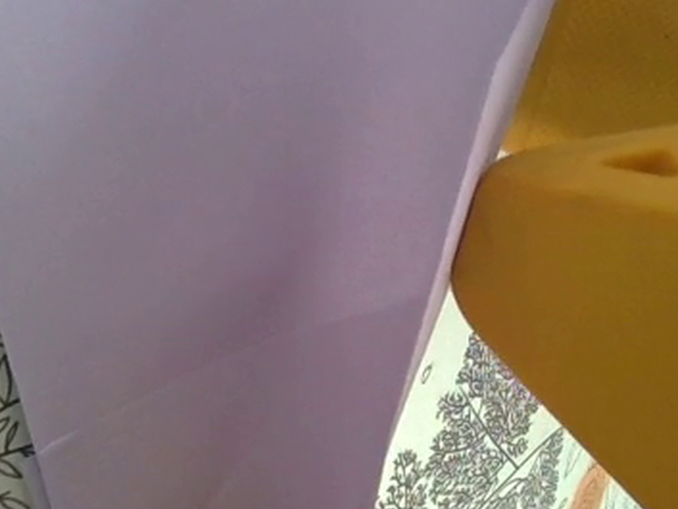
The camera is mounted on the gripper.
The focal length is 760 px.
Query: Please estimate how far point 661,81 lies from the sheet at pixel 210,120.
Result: 2.8 inches.
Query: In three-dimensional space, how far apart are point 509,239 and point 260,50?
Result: 1.4 inches.
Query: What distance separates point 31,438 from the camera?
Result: 3.1 inches.
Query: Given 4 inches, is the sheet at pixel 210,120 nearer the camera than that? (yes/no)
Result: Yes.
